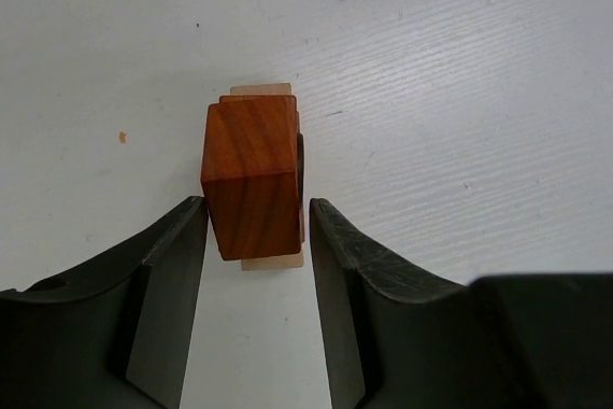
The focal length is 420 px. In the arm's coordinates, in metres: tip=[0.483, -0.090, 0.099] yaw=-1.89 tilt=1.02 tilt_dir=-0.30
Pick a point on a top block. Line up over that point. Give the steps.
Top block: at (251, 170)
Where the gripper would land: (255, 205)
Gap right in the picture ≈ 0.000 m
Gap up in the picture ≈ 0.010 m
Picture right, in the arm's axes = (cos(yaw), sin(yaw)) = (cos(-1.89), sin(-1.89)) = (-0.314, -0.949)
Picture up, in the arm's axes = (-sin(yaw), cos(yaw)) = (0.949, -0.314)
Move = gap right · picture right + gap up · picture up = 0.000 · (-0.314, -0.949) + 0.010 · (0.949, -0.314) = (0.009, -0.003) m
Target = tip + move = (0.483, -0.090) + (0.009, -0.003) = (0.492, -0.093) m
Distance to move = √(0.009² + (-0.003)²) = 0.009 m
Already lined up (within 0.02 m)? 0.009 < 0.02, so yes
